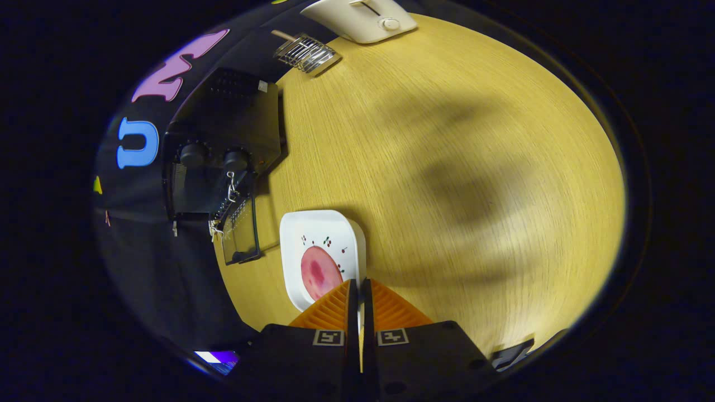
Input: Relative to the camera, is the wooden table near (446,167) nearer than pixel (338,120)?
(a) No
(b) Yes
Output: (b) Yes
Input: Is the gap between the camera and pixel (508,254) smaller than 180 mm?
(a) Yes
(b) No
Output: (a) Yes
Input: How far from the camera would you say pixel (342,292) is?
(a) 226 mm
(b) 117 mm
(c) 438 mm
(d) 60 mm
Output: (b) 117 mm
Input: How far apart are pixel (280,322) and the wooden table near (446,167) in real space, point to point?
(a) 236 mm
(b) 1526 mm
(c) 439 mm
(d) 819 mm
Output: (c) 439 mm
